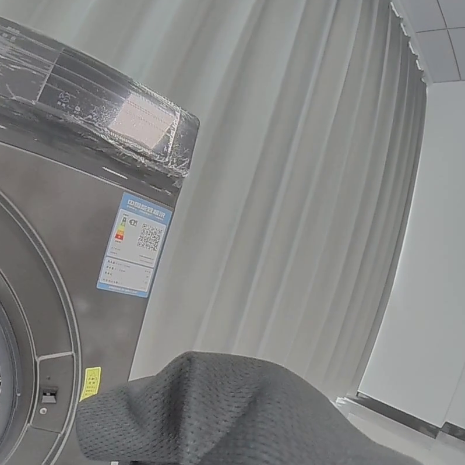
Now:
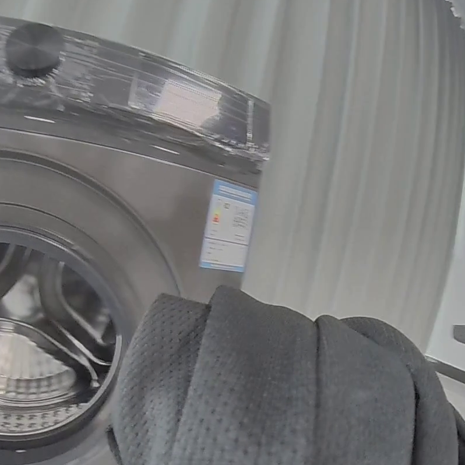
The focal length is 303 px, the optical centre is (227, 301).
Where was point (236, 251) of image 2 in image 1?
[139, 273]
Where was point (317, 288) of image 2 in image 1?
[248, 318]
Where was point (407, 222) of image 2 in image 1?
[346, 260]
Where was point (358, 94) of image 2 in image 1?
[310, 130]
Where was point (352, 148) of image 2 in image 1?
[297, 182]
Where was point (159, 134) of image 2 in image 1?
[67, 136]
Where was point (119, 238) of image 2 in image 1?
[8, 247]
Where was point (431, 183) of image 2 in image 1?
[373, 224]
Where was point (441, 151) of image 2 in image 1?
[385, 195]
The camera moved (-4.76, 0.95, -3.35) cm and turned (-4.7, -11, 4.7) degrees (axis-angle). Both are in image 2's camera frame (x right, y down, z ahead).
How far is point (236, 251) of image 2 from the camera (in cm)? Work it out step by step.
Same point in image 1: (139, 273)
Lens distortion: small
Corrected for the turn = (139, 273) rotated by (4.7, 11, -4.7) degrees = (196, 254)
Parallax in x = 196 - 236 = -40 px
Pixels from centre = 196 - 227 = -31 px
Depth = (focal length * move right - pixels from centre * move ahead) / parallax = (303 * (-4.76) - (-31) * (-3.35)) / (-40) = (-1442.28 - 103.85) / (-40) = -1546.13 / (-40) = 38.7 cm
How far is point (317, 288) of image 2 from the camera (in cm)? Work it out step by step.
Same point in image 1: (248, 318)
Lens distortion: small
Corrected for the turn = (248, 318) rotated by (4.7, 11, -4.7) degrees = (308, 289)
Parallax in x = 308 - 317 = -9 px, too small to triangulate
Depth ~ 115.4 cm
